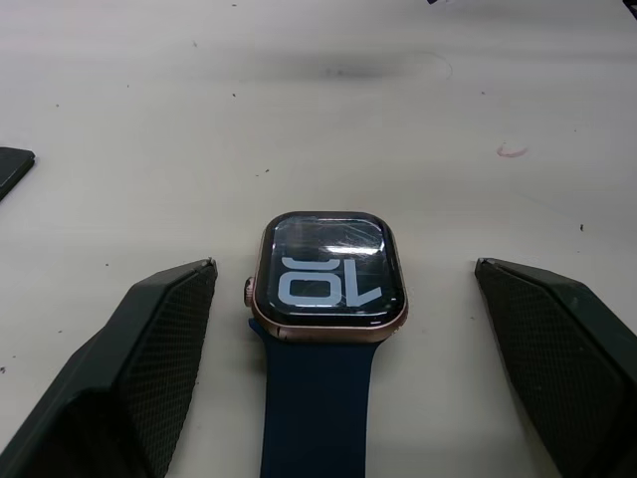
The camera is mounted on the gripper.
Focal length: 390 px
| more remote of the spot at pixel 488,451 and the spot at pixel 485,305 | The spot at pixel 485,305 |
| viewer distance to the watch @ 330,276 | 9cm |
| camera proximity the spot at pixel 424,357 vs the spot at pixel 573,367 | The spot at pixel 573,367 |
